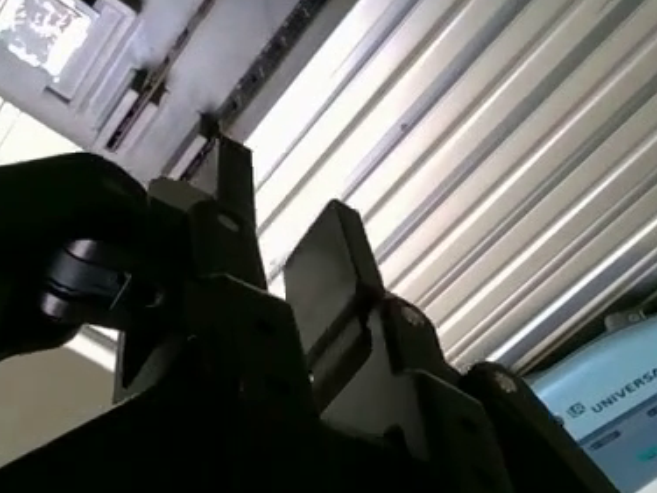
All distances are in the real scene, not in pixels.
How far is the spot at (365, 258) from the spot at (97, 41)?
0.200 meters

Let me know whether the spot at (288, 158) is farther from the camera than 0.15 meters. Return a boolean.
true

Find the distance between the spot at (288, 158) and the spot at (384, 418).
0.244 meters

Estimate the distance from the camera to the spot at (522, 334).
0.410 meters

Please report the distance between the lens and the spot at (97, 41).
0.286 meters

